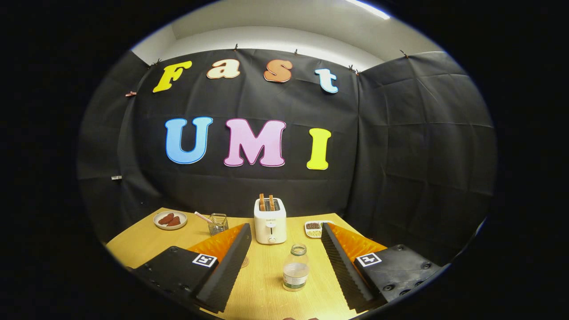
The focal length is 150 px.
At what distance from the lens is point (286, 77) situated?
2.835ft

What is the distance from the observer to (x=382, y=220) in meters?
0.834

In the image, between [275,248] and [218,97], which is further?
[218,97]

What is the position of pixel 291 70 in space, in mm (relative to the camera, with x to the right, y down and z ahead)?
(25, -824, 867)

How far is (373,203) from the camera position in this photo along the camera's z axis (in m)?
0.934

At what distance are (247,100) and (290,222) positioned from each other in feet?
2.796

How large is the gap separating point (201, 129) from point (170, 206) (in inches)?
25.21

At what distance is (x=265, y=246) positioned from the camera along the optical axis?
473 millimetres

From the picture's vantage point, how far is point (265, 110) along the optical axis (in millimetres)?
835

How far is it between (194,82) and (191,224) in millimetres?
1034

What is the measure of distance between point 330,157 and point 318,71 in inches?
31.88

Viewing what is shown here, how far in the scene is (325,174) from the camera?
37.71 inches

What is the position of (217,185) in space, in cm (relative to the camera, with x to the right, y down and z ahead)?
(-41.4, 13.0, 78.0)

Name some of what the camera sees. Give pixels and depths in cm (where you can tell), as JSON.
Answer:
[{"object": "wire basket", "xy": [218, 223]}, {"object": "white toaster", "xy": [270, 221], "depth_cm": 48.2}, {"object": "small clear bottle", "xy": [296, 267]}, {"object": "coaster", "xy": [245, 262]}, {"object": "small divided dish", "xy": [314, 229], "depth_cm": 61.9}, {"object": "wooden table", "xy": [266, 289]}]

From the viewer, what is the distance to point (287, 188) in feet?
2.918

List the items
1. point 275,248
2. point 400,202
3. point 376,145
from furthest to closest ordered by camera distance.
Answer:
1. point 376,145
2. point 400,202
3. point 275,248

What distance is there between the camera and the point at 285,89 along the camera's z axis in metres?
0.863

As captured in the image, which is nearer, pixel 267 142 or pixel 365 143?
pixel 267 142
